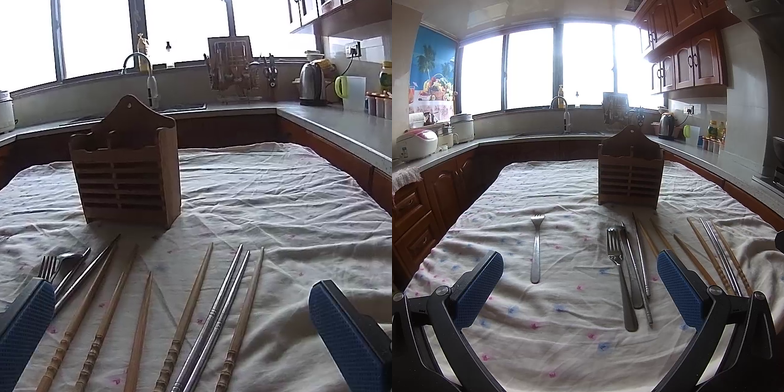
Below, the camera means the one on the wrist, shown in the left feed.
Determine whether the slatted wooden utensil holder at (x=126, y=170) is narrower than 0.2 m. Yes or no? Yes.
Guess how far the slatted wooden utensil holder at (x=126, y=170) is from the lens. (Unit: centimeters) 41.7
